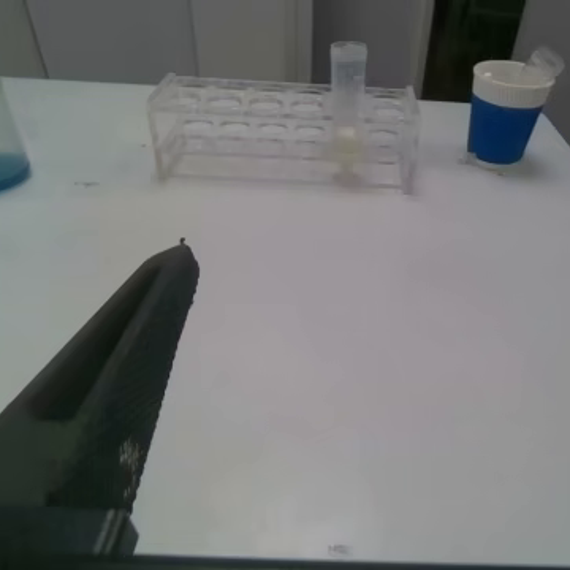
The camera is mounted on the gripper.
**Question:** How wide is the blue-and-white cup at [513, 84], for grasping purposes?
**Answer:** about 0.067 meters

